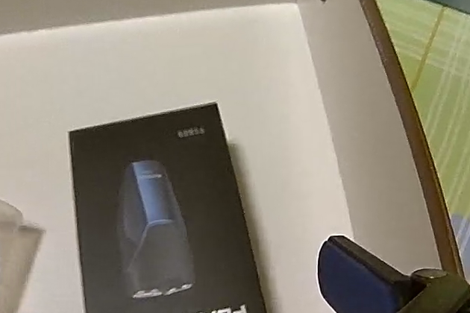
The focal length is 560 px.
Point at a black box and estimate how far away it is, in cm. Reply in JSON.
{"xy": [168, 267], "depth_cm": 24.0}
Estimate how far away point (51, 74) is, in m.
0.366
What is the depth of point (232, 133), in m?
0.327
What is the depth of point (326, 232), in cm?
28.5
